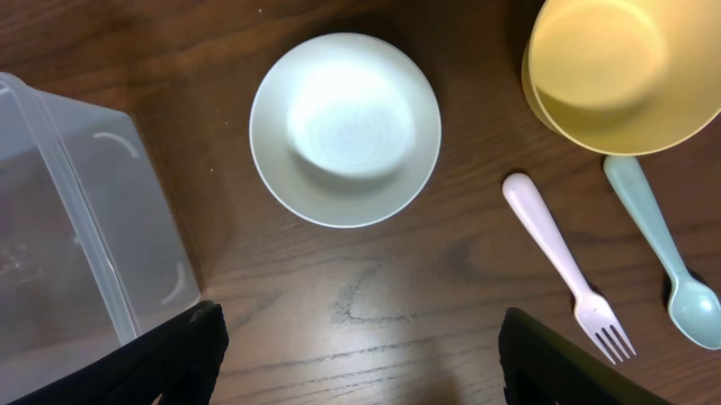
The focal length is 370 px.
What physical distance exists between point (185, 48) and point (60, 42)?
0.101m

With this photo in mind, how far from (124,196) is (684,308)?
1.364ft

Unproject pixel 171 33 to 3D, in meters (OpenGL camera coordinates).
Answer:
(-0.140, 0.127, -0.273)

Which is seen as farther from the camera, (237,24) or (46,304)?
(46,304)

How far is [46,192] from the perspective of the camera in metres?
0.297

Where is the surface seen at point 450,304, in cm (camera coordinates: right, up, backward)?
(7.3, -8.1, -28.6)

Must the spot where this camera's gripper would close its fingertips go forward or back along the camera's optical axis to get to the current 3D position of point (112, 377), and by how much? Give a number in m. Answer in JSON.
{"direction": "back", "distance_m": 0.035}

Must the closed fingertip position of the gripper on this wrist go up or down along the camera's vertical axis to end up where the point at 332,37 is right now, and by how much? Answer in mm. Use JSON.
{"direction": "up", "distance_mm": 134}

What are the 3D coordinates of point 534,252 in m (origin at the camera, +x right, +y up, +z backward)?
(0.134, -0.039, -0.275)

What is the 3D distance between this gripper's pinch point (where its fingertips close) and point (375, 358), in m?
0.223

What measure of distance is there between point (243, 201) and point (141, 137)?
3.78 inches

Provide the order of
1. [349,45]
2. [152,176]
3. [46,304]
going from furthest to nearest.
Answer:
[46,304], [152,176], [349,45]

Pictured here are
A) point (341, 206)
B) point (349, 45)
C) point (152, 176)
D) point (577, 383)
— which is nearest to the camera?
point (577, 383)

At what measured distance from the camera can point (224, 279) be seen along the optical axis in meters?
0.297

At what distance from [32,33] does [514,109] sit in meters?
0.371

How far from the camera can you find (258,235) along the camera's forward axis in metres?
0.290

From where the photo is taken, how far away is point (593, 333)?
0.907 ft

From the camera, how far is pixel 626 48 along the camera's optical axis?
0.249 metres

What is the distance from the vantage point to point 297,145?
27.4 centimetres

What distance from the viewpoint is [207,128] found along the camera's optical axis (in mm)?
281

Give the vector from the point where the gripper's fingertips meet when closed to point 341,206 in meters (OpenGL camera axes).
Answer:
(-0.011, 0.031, -0.167)

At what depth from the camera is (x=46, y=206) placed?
0.299 meters

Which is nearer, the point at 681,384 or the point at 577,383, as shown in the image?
the point at 577,383

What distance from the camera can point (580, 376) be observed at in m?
0.061

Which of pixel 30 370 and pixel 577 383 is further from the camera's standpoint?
pixel 30 370

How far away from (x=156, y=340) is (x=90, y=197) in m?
0.189

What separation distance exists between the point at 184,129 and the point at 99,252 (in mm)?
115
